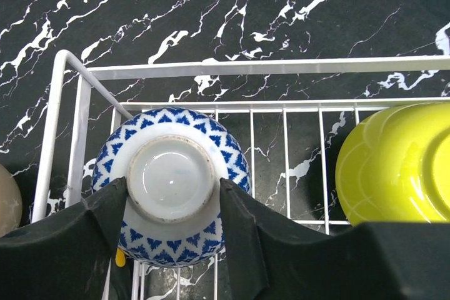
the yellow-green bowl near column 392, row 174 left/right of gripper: right
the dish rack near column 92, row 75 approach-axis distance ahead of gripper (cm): 5.5
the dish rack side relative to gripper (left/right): left
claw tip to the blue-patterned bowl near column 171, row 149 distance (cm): 1.9
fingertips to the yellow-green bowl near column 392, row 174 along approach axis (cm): 0.5
